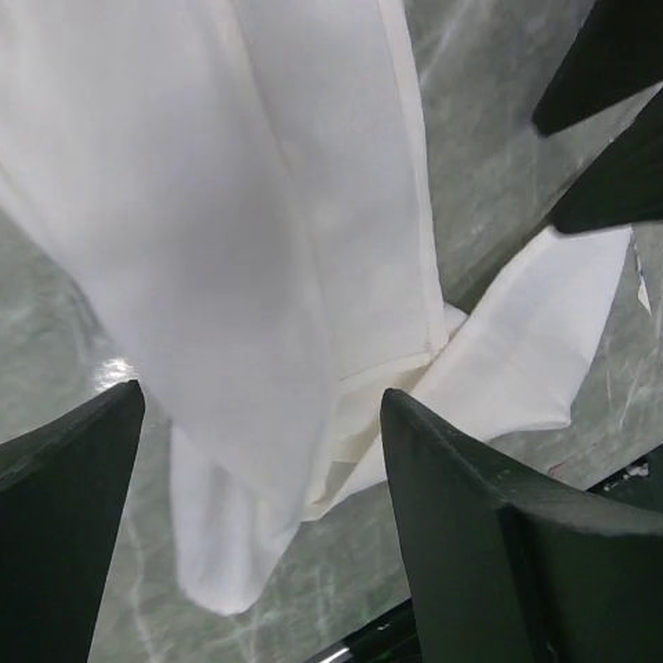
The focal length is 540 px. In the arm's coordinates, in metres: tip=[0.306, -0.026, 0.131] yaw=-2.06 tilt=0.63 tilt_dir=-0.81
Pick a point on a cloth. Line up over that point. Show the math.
Cloth: pixel (210, 158)
Spot straight below the gripper: (219, 308)
Error right in the image ≈ -0.001 m
Error up in the image ≈ 0.068 m
Image right, in the arm's axes = (cos(yaw), sin(yaw)) = (cos(-2.06), sin(-2.06)) = (-0.470, -0.883)
Image up, in the arm's axes = (-sin(yaw), cos(yaw)) = (0.883, -0.470)
Move = error right × image right + error up × image up = -0.001 × (-0.470, -0.883) + 0.068 × (0.883, -0.470) = (0.061, -0.031) m
Goal = tip + move = (0.306, -0.026) + (0.061, -0.031) = (0.367, -0.057) m
Length of the move = √(0.061² + (-0.031)²) = 0.068 m
Already lined up (within 0.02 m)? 0.068 ≥ 0.02, so no
